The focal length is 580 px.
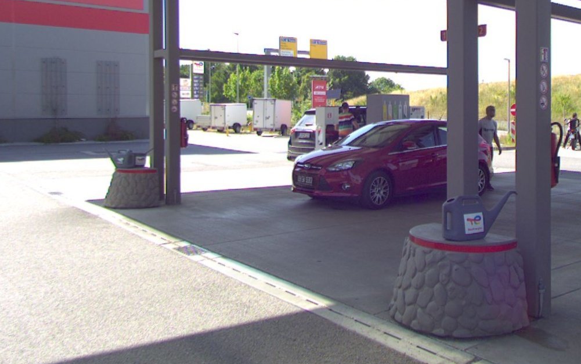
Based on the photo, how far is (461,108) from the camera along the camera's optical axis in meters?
4.67

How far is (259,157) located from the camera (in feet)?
68.3

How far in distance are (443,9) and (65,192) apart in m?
9.47

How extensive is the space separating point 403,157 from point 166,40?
14.4ft

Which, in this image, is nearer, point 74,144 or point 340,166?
point 340,166

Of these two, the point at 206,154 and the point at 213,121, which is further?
the point at 213,121

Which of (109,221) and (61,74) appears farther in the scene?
(61,74)

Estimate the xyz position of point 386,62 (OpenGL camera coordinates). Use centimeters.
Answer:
(213, 253, -1243)

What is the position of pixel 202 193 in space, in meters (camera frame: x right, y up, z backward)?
(-1.63, -0.20, -11.28)

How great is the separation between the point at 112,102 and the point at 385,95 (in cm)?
1971

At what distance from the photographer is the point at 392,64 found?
1252cm

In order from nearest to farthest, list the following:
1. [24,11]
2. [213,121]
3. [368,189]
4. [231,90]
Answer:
[368,189] → [24,11] → [213,121] → [231,90]

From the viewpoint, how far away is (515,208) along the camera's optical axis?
370 inches

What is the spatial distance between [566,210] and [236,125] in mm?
35071

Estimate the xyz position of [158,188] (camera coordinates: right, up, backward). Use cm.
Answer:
(-212, -7, -986)

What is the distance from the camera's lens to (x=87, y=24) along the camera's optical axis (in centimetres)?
2822

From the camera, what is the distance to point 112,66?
29008 mm

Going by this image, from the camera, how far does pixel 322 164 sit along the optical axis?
941cm

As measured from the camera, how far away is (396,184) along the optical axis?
31.1 ft

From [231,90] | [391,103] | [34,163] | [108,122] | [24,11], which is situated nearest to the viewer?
[391,103]

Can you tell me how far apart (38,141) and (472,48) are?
2605cm

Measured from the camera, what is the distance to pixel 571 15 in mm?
5489

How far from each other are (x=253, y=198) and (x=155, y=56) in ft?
9.70
